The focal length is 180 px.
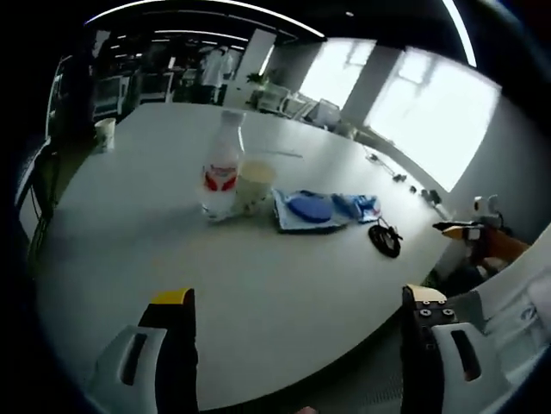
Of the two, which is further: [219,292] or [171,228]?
[171,228]

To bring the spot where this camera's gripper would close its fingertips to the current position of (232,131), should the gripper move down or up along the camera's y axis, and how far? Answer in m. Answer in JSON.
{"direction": "up", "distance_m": 0.155}

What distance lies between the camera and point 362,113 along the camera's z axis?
104.51 inches

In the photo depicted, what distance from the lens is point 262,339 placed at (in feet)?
0.589

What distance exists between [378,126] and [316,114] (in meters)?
1.063

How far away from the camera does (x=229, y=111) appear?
0.195m

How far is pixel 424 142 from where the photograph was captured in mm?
1870

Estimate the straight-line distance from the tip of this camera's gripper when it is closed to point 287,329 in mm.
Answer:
125

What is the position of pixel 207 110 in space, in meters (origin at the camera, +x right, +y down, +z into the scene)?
(-0.436, -0.514, 0.743)

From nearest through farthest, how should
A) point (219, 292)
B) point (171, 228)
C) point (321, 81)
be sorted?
1. point (219, 292)
2. point (171, 228)
3. point (321, 81)

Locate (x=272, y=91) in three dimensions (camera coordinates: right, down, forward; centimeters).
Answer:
(-38.8, -224.0, 284.1)

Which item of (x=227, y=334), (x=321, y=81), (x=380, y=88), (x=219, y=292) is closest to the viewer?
(x=227, y=334)

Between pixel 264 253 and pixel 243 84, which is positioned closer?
pixel 264 253

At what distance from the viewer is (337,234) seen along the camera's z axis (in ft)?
1.283

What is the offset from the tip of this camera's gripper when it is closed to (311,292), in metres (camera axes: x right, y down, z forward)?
(0.030, 0.070, 0.133)

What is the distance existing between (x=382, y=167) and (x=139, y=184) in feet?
4.356

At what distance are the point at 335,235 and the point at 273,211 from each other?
0.141 m

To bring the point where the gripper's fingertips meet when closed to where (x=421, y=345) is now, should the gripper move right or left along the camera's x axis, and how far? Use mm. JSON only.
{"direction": "right", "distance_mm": 56}

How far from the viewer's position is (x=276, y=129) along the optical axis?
0.836 metres

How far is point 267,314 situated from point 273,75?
6.298 metres

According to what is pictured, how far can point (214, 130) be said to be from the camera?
1.887 ft

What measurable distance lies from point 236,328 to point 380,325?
0.762 ft

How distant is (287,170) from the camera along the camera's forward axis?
53.1 cm

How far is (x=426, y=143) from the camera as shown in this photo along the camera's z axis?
184.0 cm

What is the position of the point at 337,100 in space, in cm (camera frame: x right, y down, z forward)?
(90.2, -227.6, 312.8)

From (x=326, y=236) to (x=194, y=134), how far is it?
51.4 centimetres

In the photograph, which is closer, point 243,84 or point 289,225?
point 289,225
